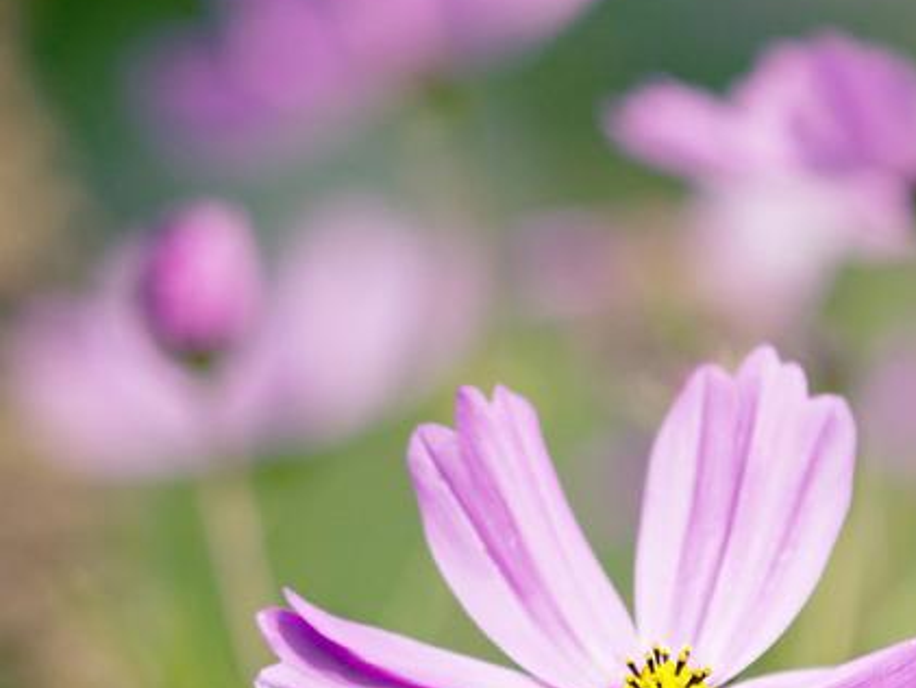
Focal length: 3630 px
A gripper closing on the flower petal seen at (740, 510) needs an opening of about 0.7 in.
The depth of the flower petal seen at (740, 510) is 14.0 in.
